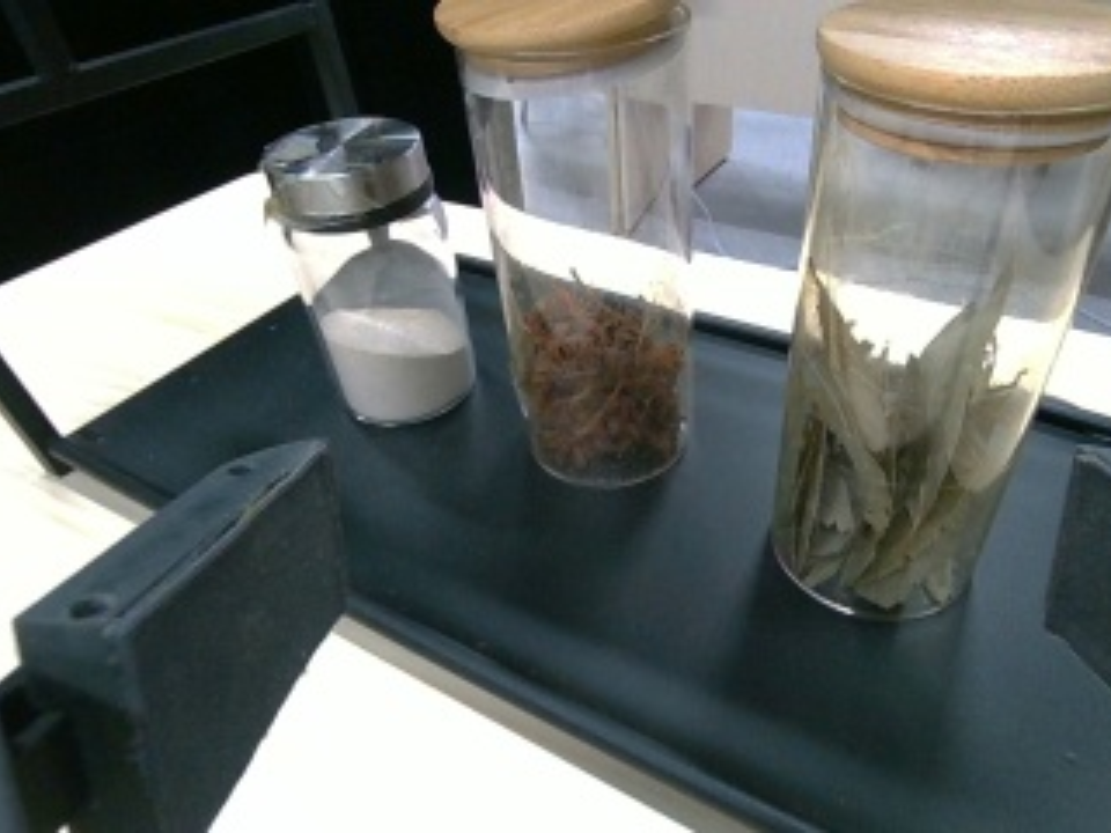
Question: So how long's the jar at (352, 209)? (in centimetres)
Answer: 11.3cm

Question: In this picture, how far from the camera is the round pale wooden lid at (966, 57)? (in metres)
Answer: 0.138m

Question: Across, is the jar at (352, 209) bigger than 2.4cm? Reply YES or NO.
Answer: YES

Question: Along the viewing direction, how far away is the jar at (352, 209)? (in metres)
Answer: 0.251m

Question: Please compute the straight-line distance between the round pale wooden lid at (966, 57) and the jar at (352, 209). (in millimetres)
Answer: 190mm

